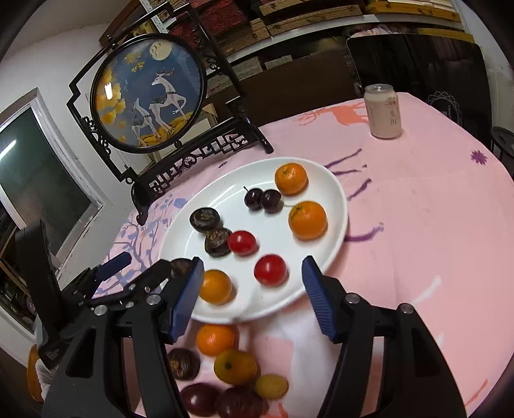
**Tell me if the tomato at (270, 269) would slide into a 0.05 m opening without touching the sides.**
Yep

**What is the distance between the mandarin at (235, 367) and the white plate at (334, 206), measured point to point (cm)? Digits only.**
18.5

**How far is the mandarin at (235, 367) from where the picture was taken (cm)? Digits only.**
11.5

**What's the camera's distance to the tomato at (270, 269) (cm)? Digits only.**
17.2

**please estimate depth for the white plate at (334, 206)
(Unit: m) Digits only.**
0.206

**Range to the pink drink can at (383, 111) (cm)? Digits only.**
24.2

